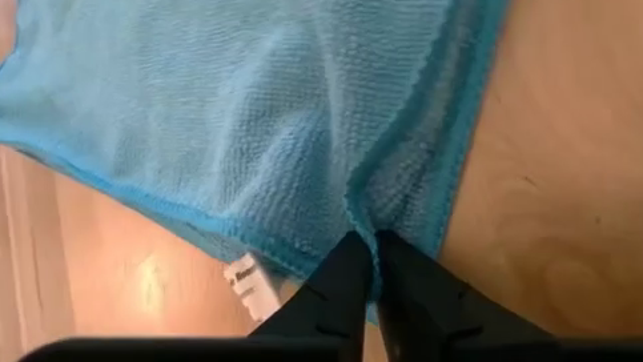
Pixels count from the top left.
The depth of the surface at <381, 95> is 10 centimeters.
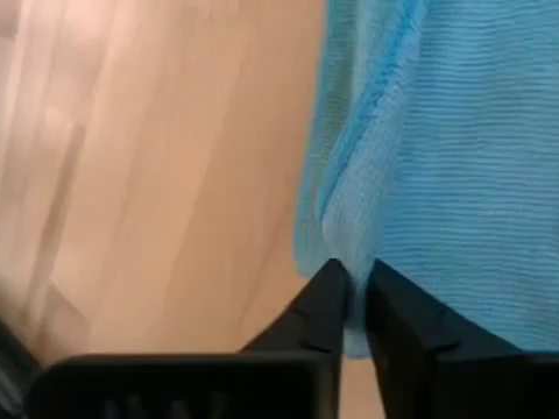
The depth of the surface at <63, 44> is 24 centimeters.
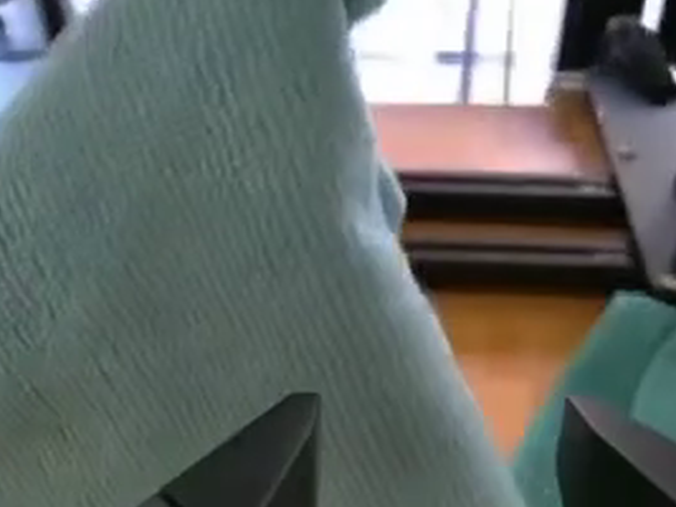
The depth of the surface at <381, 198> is 14 centimeters.
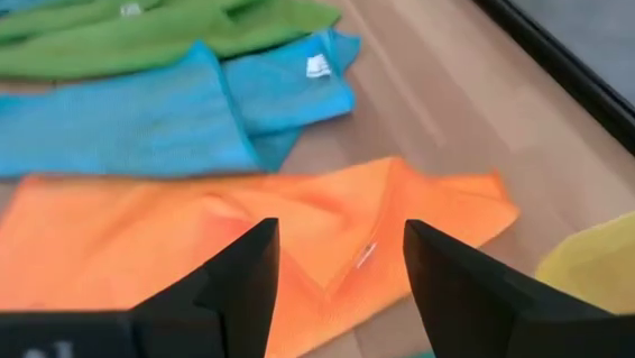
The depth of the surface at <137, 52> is 36 centimeters.
